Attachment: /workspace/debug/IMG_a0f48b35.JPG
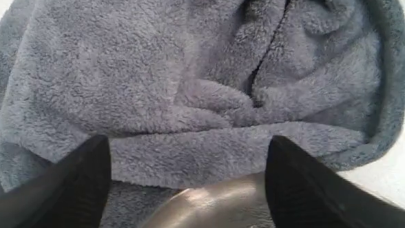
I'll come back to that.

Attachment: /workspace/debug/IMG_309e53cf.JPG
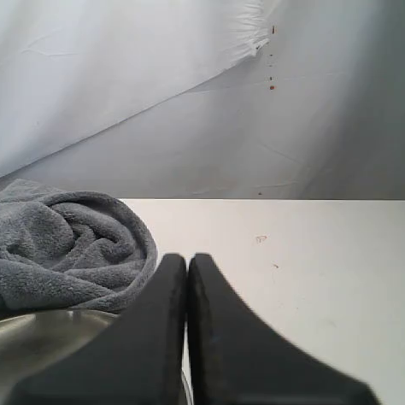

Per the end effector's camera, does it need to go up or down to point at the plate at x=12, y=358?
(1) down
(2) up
(1) down
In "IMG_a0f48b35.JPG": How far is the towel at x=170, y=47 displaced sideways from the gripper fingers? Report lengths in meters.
Left 0.009 m
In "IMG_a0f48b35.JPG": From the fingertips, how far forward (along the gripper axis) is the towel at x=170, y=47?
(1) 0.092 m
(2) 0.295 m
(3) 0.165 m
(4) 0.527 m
(1) 0.092 m
